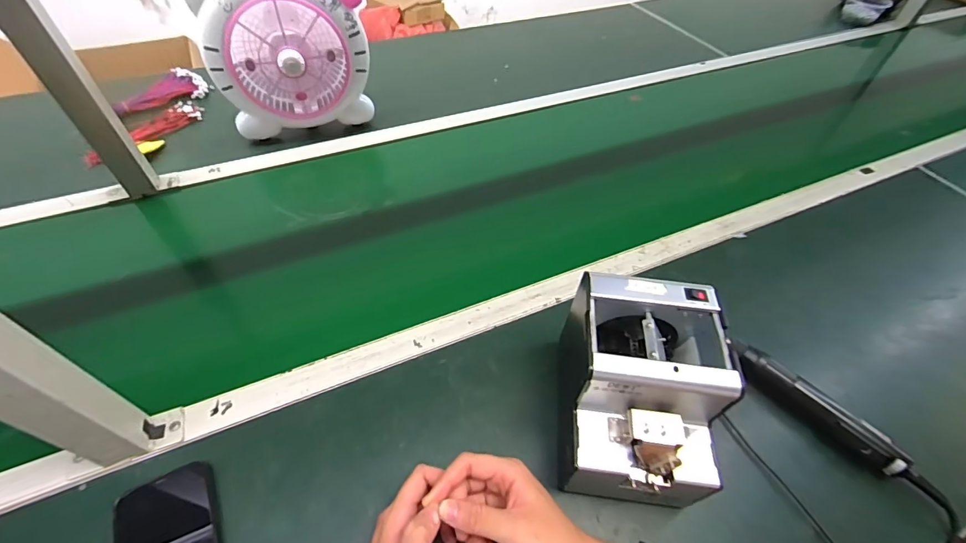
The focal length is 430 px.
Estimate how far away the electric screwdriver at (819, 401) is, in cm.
47.6
